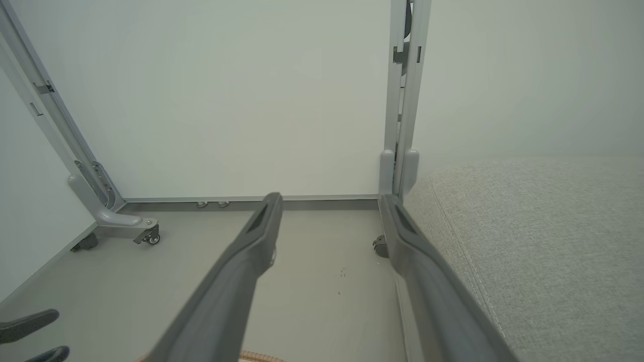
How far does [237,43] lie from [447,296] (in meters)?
0.684

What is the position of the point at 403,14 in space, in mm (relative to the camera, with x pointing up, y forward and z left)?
(369, 541, -183)

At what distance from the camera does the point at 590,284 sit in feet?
0.669

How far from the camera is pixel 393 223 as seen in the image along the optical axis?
0.296 ft

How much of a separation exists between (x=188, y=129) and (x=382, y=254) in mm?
664

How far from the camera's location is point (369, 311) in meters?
0.556

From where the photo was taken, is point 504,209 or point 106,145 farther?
point 106,145

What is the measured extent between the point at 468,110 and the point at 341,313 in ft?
1.946

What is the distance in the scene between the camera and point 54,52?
0.629 metres

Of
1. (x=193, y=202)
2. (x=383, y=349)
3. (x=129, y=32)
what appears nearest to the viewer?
(x=383, y=349)

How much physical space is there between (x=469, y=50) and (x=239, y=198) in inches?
30.78

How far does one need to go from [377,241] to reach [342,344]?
10.40 inches

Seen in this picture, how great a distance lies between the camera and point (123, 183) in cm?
85.9

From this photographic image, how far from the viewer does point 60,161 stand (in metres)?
0.673

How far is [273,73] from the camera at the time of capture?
0.624 metres

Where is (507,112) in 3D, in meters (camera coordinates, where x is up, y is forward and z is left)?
(0.174, 0.624, -0.479)

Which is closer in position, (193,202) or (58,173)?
(58,173)

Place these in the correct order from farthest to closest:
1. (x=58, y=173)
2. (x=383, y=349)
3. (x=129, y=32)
(x=58, y=173) → (x=129, y=32) → (x=383, y=349)

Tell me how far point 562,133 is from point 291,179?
0.768 meters

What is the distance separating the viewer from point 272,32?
1.890 feet

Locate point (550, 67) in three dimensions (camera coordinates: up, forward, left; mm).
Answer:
(266, 559, -540)

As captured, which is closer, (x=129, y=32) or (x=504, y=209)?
(x=504, y=209)

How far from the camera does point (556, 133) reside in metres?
0.641
